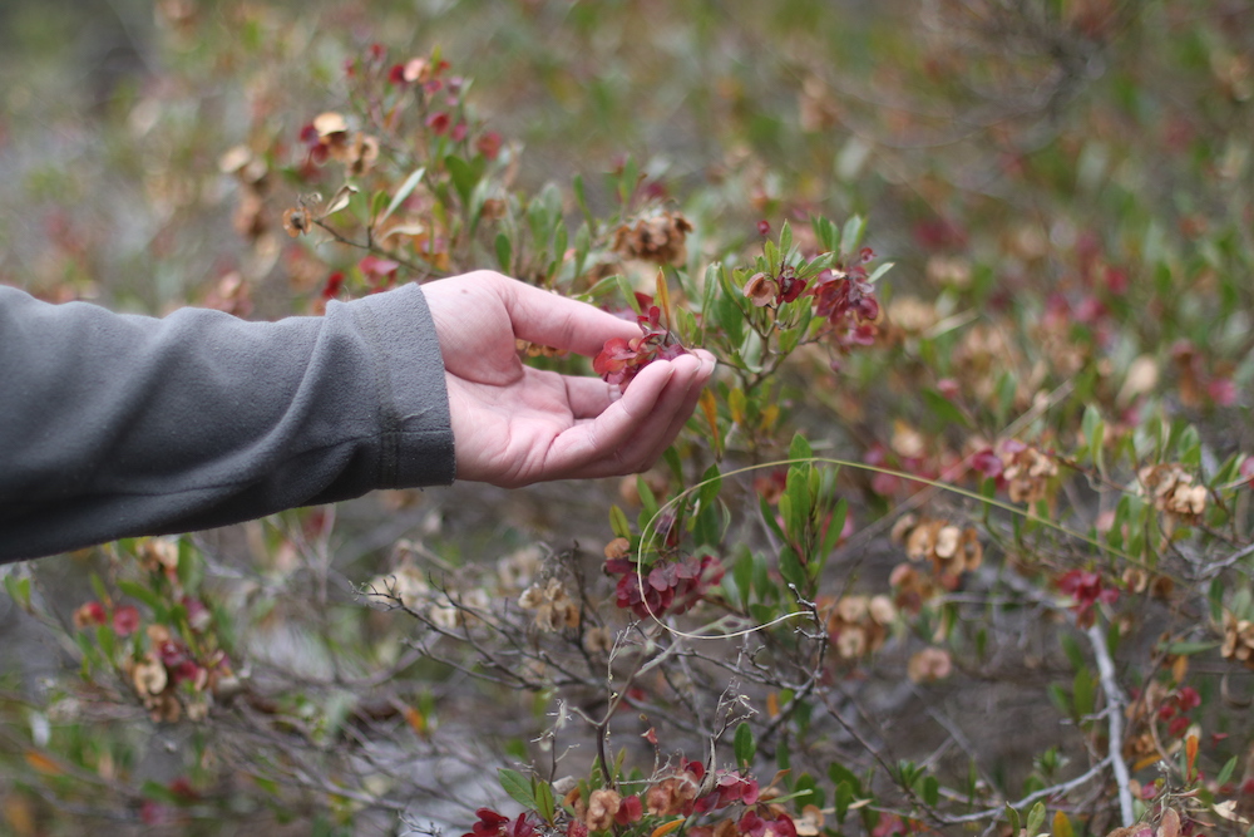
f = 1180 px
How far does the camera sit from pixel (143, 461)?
It's about 64 cm away.
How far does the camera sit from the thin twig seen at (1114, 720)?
It's about 75 cm away.
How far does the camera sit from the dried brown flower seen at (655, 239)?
It's about 75 cm away.
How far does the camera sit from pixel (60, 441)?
It's about 62 cm away.
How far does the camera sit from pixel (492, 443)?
It's about 69 cm away.
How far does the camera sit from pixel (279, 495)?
It's about 66 cm away.
